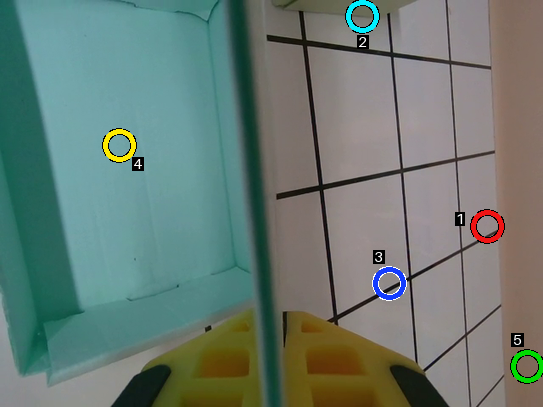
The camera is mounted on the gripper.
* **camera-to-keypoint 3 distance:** 29cm
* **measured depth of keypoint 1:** 40cm
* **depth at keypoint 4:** 16cm
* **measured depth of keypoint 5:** 45cm
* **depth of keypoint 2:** 26cm
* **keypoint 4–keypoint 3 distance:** 24cm
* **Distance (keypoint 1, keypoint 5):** 22cm
